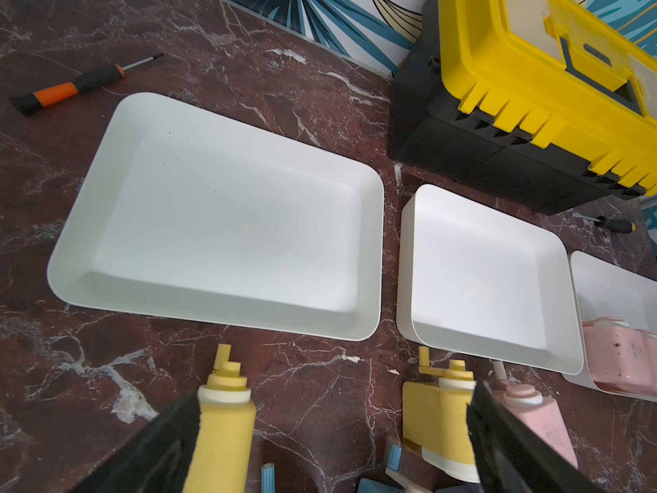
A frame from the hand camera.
Q: Camera-to-pixel (494, 82) range? Reply in plain English.
A: Along the camera's viewing axis, pixel (494, 82) is 0.26 m out.
Q: depth from camera for the yellow sharpener at (225, 423)
Reply in plain English.
A: The image puts the yellow sharpener at (225, 423) at a depth of 0.17 m.
Q: What's the distance from my viewpoint to the orange-and-black screwdriver at (67, 87)? Reply in plain English.
A: The distance from the camera to the orange-and-black screwdriver at (67, 87) is 0.27 m.
Q: Farther one, pixel (112, 289) or pixel (552, 304)? Reply in plain English.
A: Checking pixel (112, 289) against pixel (552, 304), the farther from the camera turns out to be pixel (552, 304).
Q: How far into the scene is pixel (52, 475), counting from the camera? Reply in plain English.
A: Pixel (52, 475) appears at a camera distance of 0.20 m.
Q: I need to know which is nearer the camera, pixel (8, 371) or pixel (464, 125). Reply in plain English.
A: In the depth comparison of pixel (8, 371) and pixel (464, 125), the closer one is pixel (8, 371).
